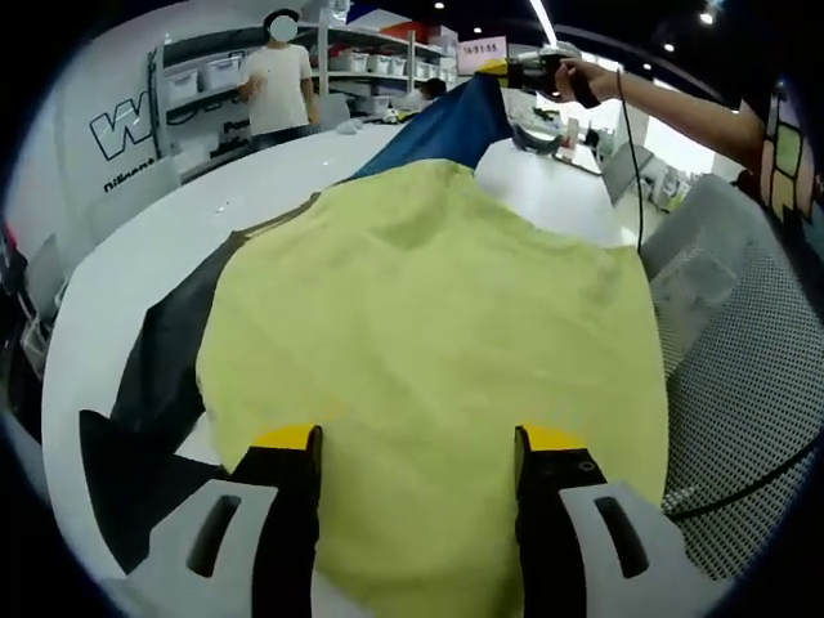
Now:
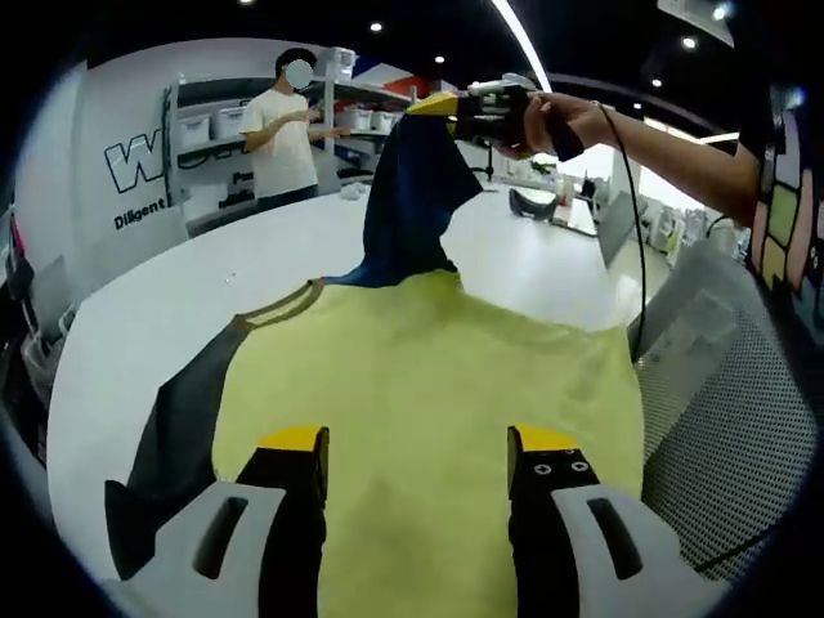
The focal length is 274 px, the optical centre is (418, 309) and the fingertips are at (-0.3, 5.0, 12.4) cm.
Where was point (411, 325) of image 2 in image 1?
[419, 227]
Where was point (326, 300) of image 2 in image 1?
[327, 206]
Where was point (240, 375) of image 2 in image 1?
[232, 283]
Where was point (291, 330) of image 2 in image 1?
[289, 238]
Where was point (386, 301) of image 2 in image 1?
[393, 207]
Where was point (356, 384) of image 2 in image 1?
[360, 281]
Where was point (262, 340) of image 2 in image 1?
[257, 250]
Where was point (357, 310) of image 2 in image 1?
[362, 215]
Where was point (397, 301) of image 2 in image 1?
[404, 207]
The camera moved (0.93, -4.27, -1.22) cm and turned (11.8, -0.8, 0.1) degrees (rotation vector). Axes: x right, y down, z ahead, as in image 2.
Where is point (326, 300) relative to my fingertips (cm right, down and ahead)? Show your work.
Same point in image 1: (327, 206)
Lens distortion: too large to triangulate
Depth by eye: about 31.8 cm
Right of the camera: about -11.1 cm
Down from the camera: about -1.0 cm
Offset = (right, down, depth) - fingertips = (-11.1, -1.0, 31.8) - (-0.3, 5.0, 12.4) = (-10.8, -6.0, 19.4) cm
Between the fingers? no
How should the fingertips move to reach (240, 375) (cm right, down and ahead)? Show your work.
Same point in image 1: (232, 283)
Lens distortion: too large to triangulate
Depth by eye: about 21.4 cm
Right of the camera: about -16.9 cm
Down from the camera: about 6.3 cm
Offset = (right, down, depth) - fingertips = (-16.9, 6.3, 21.4) - (-0.3, 5.0, 12.4) = (-16.6, 1.3, 9.0) cm
Between the fingers? no
